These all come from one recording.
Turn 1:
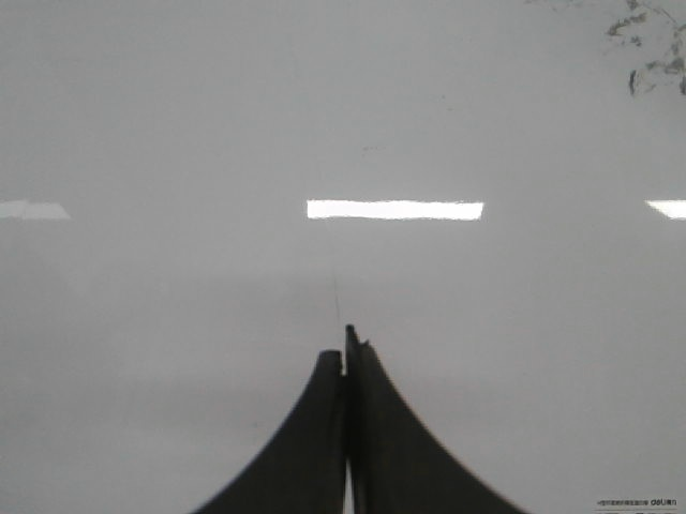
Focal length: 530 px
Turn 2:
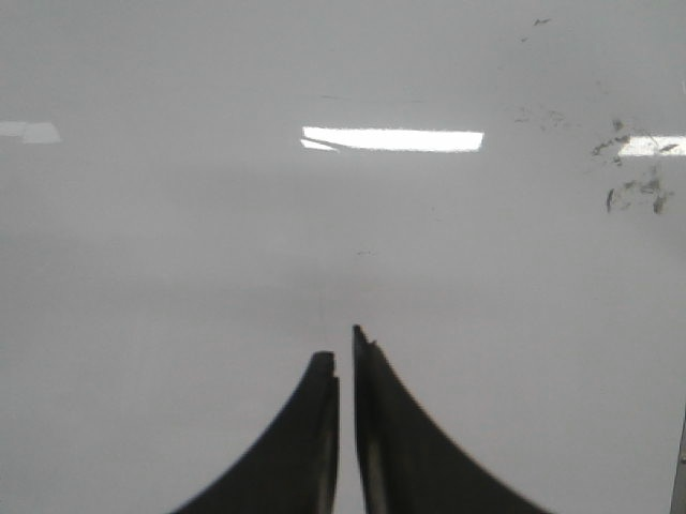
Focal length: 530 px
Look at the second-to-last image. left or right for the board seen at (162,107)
Left.
